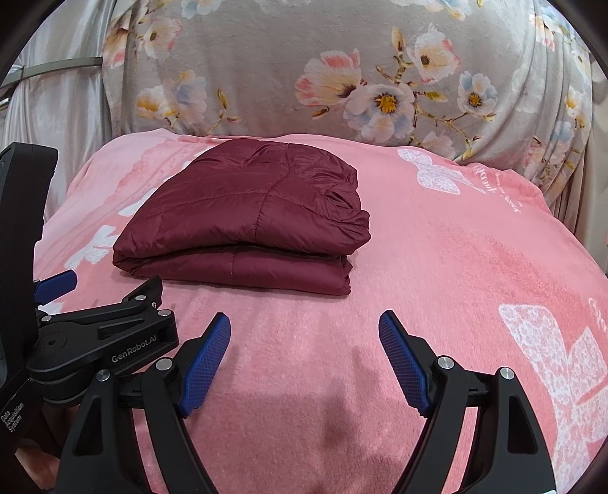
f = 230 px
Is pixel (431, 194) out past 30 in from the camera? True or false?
False

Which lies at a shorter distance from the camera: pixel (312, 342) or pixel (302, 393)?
Pixel (302, 393)

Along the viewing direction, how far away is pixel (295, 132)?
25.3 in

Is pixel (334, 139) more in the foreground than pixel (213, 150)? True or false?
False

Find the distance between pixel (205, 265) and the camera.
7.6 in

